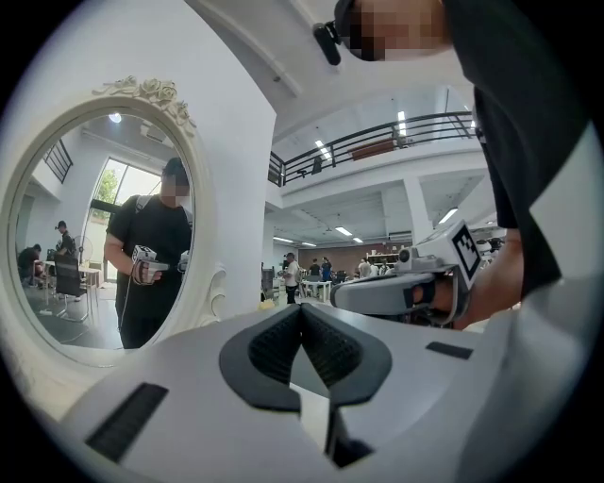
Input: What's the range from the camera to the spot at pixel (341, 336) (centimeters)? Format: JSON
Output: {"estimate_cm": 6.5}
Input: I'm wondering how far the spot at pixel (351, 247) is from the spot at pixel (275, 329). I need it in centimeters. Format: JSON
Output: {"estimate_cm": 459.5}
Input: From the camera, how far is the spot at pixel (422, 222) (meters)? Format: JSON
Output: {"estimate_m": 1.480}
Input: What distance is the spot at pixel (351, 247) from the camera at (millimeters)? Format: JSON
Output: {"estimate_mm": 4365}
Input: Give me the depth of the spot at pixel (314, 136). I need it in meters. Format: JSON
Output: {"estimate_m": 3.711}
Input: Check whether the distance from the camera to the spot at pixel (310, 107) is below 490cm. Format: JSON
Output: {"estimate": true}
